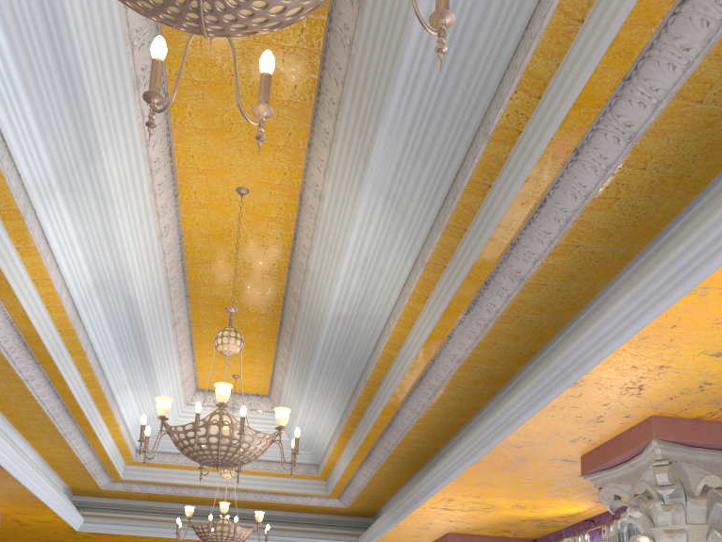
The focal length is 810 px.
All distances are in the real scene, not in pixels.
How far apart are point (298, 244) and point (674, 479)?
3331 millimetres

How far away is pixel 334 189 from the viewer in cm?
559

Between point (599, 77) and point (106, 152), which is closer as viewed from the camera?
point (599, 77)

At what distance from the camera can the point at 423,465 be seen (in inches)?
338

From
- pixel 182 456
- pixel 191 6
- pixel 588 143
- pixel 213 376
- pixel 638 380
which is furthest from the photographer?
pixel 182 456

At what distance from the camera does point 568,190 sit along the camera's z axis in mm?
4066

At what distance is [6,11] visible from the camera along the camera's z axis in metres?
4.02

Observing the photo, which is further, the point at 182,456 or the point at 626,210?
the point at 182,456

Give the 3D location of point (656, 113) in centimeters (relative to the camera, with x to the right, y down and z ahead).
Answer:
(115, -58, 350)

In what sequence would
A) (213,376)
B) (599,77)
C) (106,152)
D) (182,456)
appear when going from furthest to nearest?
(182,456) → (213,376) → (106,152) → (599,77)

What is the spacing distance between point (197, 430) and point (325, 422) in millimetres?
4590

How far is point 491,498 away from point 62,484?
6001mm

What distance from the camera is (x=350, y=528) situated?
11.4 metres

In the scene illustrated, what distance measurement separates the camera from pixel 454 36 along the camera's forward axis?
161 inches

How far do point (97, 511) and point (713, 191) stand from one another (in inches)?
375

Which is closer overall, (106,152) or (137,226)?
(106,152)

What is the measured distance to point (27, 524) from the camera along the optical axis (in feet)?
33.2

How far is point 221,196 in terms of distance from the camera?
6249 mm

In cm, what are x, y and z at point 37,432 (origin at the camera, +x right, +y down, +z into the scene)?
(-333, 160, 803)

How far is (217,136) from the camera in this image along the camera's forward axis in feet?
18.5

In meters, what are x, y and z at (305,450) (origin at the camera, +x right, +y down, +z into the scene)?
(-0.73, 2.34, 10.56)

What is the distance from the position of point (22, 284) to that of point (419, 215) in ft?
8.78

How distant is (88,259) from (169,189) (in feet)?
2.58
